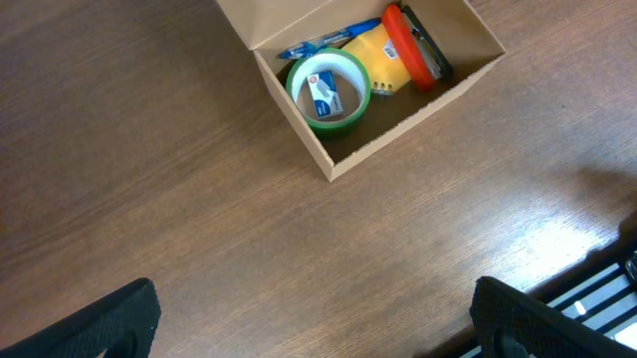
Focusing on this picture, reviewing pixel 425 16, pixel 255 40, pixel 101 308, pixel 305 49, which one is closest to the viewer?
pixel 101 308

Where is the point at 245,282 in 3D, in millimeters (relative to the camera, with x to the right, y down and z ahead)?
(-84, 118, 368)

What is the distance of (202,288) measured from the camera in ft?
1.21

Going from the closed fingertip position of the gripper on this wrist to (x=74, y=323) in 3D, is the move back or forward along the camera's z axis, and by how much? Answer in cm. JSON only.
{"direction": "back", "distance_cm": 2.9}

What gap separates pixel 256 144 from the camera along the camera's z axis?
0.39 m

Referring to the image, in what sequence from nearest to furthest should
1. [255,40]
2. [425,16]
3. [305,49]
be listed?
[255,40] → [305,49] → [425,16]

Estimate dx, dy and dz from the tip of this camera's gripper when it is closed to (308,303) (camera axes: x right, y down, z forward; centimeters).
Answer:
(-1.2, 10.6, 26.9)

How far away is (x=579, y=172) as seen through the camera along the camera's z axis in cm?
37.5

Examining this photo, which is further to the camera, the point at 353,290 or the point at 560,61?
the point at 560,61

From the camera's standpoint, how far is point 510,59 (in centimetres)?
39.3

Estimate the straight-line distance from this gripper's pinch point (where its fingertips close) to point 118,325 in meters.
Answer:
0.05

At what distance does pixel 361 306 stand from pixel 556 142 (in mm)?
300

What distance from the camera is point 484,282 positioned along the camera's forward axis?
91 millimetres

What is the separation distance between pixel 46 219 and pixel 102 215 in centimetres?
6.8

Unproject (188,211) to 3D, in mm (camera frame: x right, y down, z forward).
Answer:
(-154, 37, 379)

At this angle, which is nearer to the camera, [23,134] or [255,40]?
[255,40]

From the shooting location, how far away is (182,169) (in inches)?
15.17

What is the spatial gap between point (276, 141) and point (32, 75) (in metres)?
0.32

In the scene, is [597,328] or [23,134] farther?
[23,134]

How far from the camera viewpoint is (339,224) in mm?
374

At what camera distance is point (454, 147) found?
1.251ft

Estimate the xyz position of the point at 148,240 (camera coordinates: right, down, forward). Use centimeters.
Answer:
(-19.9, 7.1, 37.6)

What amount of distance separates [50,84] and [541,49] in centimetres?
61.4

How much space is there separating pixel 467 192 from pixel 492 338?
1.038 ft

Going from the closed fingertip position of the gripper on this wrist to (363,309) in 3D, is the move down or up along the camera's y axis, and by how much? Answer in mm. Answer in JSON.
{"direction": "down", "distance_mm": 112}

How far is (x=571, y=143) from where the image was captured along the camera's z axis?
379 mm

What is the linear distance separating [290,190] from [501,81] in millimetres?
288
